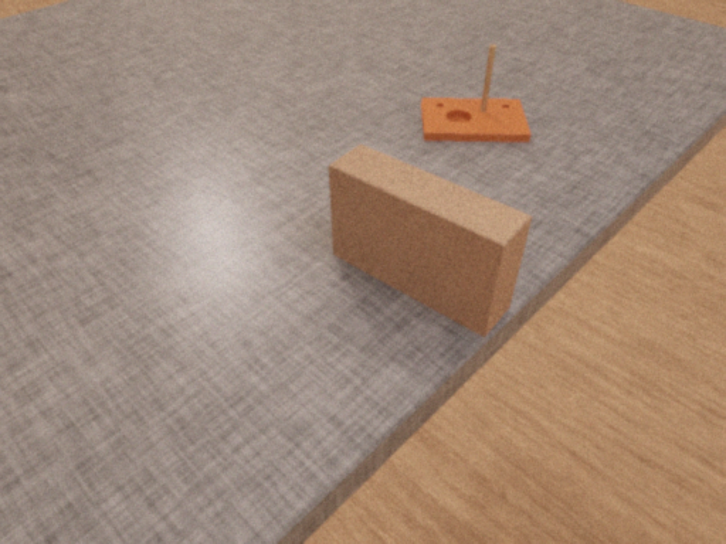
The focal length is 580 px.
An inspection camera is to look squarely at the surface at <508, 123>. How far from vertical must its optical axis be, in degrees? 0
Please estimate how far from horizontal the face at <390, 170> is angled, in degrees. 0
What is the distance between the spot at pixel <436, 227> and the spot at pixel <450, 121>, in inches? 9.3
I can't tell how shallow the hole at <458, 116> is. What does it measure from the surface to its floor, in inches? 0.3
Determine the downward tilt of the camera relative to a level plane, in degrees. 44
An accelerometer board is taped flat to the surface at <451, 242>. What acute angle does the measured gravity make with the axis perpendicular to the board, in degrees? 90
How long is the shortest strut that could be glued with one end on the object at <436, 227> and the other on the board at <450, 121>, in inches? 5.6
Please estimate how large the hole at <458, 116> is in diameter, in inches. 1.0
